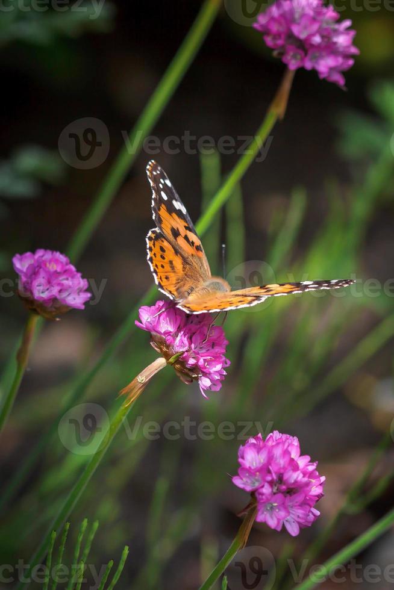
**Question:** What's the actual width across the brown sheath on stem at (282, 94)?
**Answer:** About 0.3 cm

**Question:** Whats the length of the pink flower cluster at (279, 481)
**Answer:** About 2.2 cm

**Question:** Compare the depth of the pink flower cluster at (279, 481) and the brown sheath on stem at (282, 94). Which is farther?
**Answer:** The brown sheath on stem

